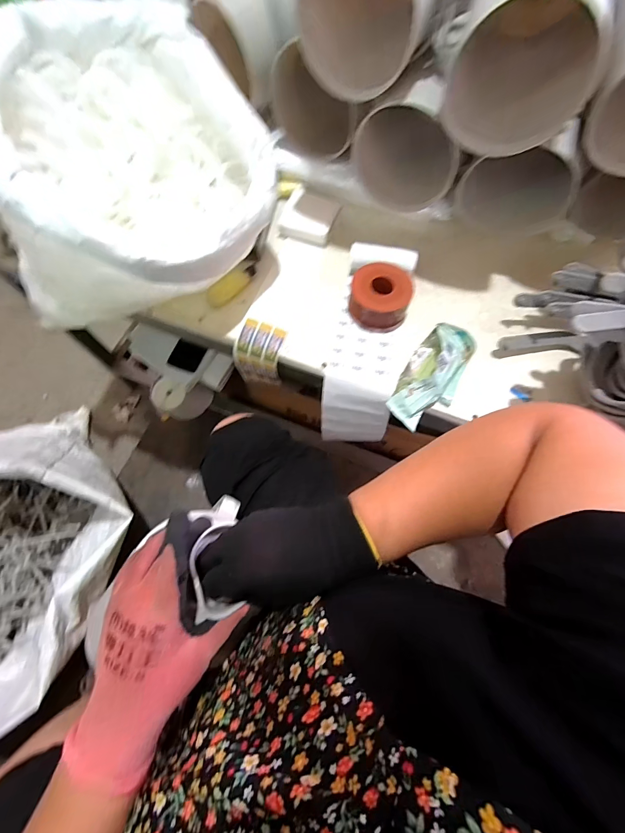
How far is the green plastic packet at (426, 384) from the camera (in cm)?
50.9
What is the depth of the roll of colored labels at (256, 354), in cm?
59.6
